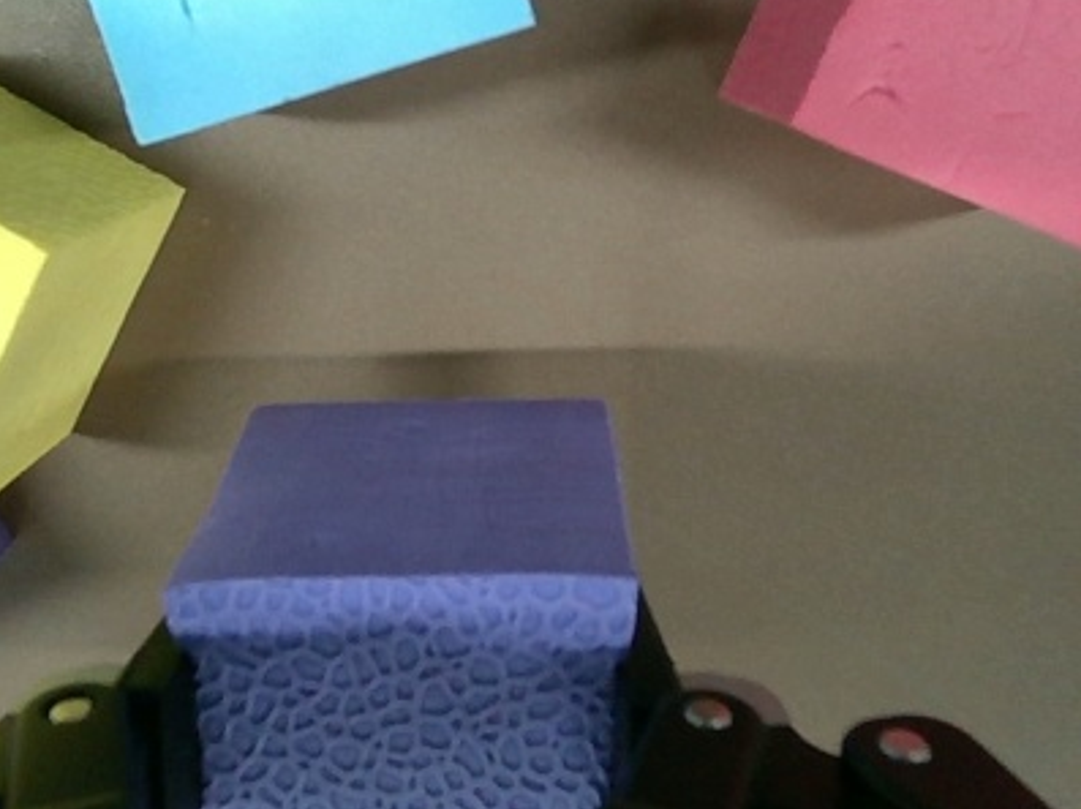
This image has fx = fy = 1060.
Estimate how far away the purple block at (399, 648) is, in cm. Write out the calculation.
Real size: about 5.5 cm
Edge pixels: (186, 648), (627, 648)
Size in pixels = 627 - 186 = 441 px
Distance from the camera = focal length * real size / size in pixels = 1060 * 5.5 / 441 = 13.2 cm
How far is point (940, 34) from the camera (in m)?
0.15
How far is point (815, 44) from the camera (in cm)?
15.4
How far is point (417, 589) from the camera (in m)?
0.13
